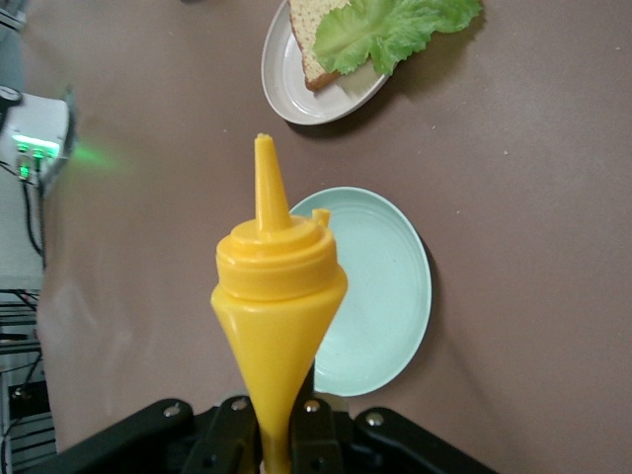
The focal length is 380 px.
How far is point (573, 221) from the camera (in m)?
0.28
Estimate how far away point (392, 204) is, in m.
0.34
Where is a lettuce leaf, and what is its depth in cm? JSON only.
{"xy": [385, 30], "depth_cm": 35.9}
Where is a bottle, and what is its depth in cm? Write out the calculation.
Position in the image: (279, 291)
Opposite edges: (215, 288), (328, 323)
Apparent span = sqrt((328 - 215)**2 + (323 - 288)**2) = 118 px
True span ~ 3.6 cm
Depth = focal length * true span / apparent span = 380 * 3.6 / 118 = 11.6 cm
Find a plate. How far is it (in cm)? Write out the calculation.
Position in the image: (373, 336)
Opposite edges: (354, 188), (379, 387)
Apparent span = sqrt((379 - 354)**2 + (387 - 188)**2) = 201 px
True span ~ 18.2 cm
Depth = focal length * true span / apparent span = 380 * 18.2 / 201 = 34.4 cm
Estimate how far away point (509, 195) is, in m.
0.31
